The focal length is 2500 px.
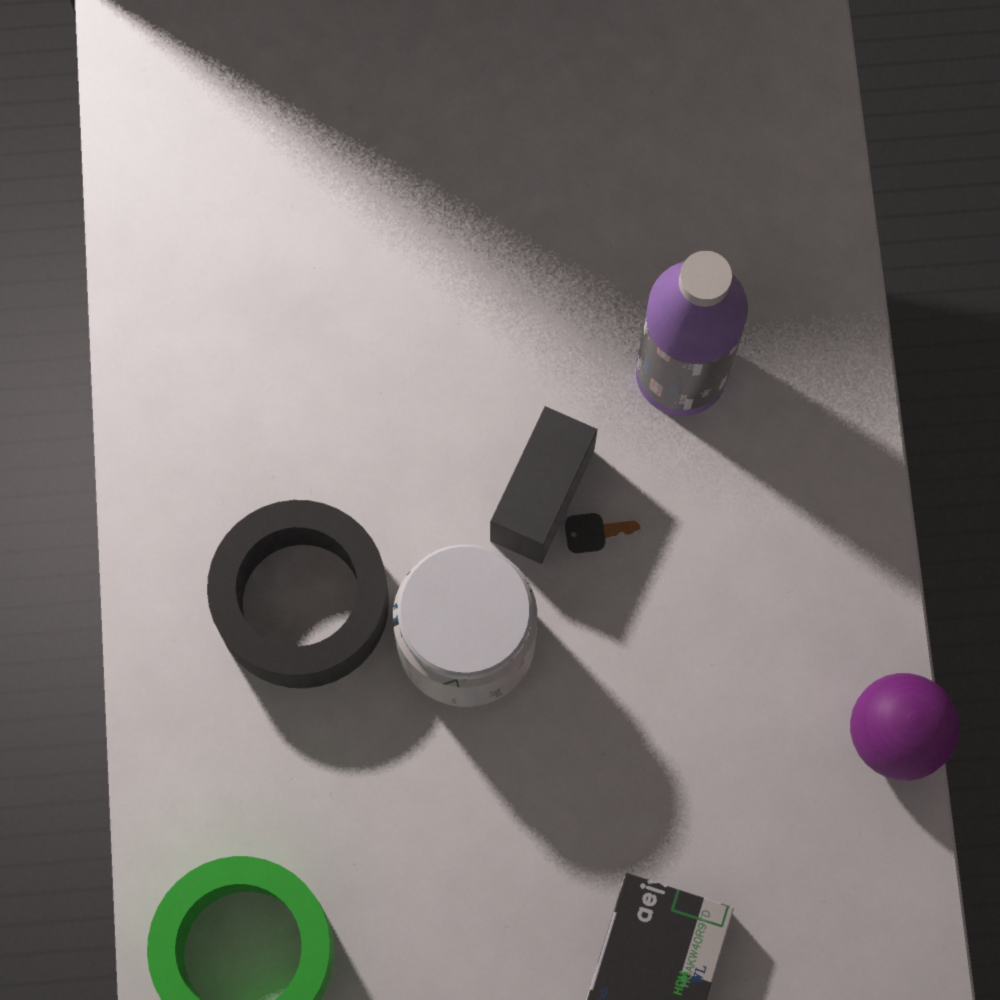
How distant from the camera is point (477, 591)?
1.507 meters

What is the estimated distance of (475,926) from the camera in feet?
5.088

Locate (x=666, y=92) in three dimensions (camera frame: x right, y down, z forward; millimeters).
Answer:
(113, -276, 1692)

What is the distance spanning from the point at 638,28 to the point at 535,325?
22.5 cm

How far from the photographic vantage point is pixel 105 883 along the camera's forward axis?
7.637ft

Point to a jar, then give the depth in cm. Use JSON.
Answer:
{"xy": [465, 625], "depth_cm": 150.2}

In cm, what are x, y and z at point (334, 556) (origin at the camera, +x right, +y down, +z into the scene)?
(-10.7, 3.6, 161.0)

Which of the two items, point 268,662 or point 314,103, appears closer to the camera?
point 268,662

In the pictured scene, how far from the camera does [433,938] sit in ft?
5.082

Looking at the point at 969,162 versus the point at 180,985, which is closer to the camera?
the point at 180,985

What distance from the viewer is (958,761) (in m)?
2.361

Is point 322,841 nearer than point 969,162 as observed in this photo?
Yes

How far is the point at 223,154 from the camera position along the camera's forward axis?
5.508ft

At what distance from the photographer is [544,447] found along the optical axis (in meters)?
1.573

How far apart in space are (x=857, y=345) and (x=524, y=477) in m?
0.250

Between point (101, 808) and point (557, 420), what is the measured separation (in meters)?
0.934

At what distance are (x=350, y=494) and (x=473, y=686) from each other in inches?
7.00

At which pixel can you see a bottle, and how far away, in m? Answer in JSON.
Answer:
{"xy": [691, 334], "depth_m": 1.495}

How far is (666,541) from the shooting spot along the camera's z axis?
5.293 ft
